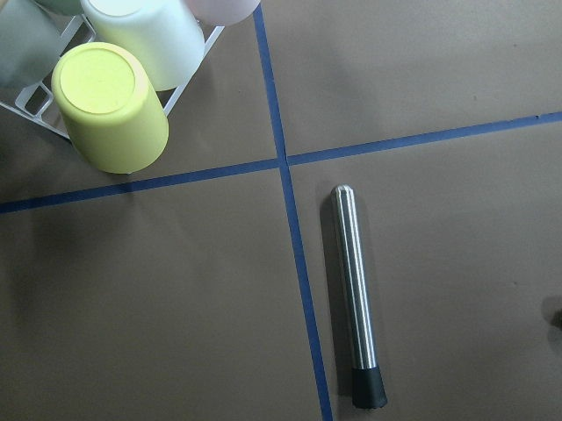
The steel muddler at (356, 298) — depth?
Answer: In camera coordinates, the steel muddler at (356, 298) has a depth of 0.383 m.
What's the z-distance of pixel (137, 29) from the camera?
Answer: The camera sees pixel (137, 29) at a depth of 0.265 m.
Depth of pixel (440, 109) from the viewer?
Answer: The depth at pixel (440, 109) is 0.415 m.
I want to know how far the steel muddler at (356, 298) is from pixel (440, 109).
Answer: The actual distance between the steel muddler at (356, 298) and pixel (440, 109) is close to 0.210 m.
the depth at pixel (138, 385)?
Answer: Pixel (138, 385) is at a depth of 0.389 m.
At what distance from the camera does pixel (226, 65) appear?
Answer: The camera sees pixel (226, 65) at a depth of 0.414 m.
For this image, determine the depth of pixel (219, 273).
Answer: By my estimate, pixel (219, 273) is 0.399 m from the camera.
